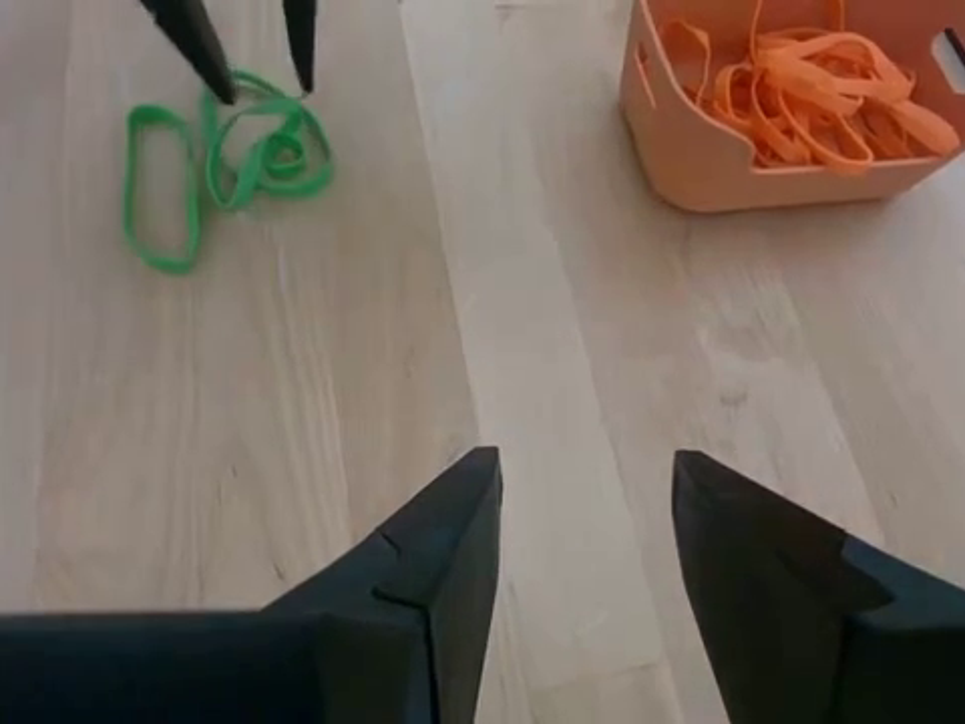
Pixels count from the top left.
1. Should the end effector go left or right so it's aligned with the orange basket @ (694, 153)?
The orange basket is positioned to the gripper's right.
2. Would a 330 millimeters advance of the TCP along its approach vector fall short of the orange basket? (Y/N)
N
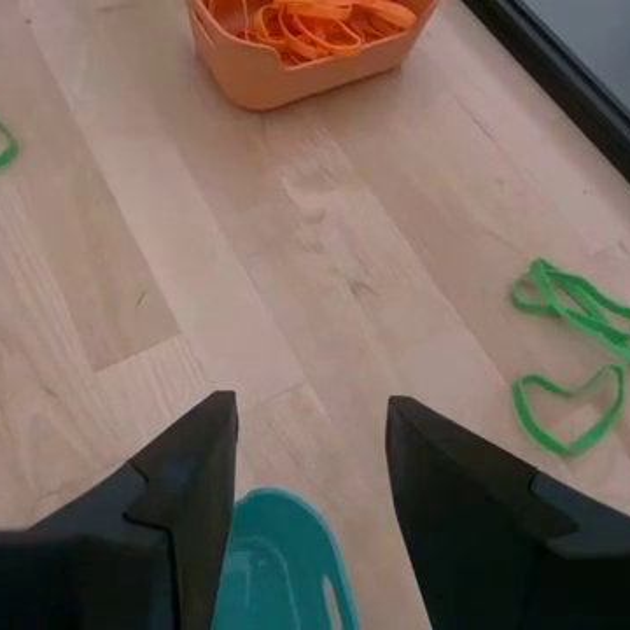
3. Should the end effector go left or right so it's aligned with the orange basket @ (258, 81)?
The orange basket @ (258, 81) is positioned to the gripper's left.
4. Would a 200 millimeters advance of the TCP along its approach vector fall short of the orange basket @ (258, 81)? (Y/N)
Y
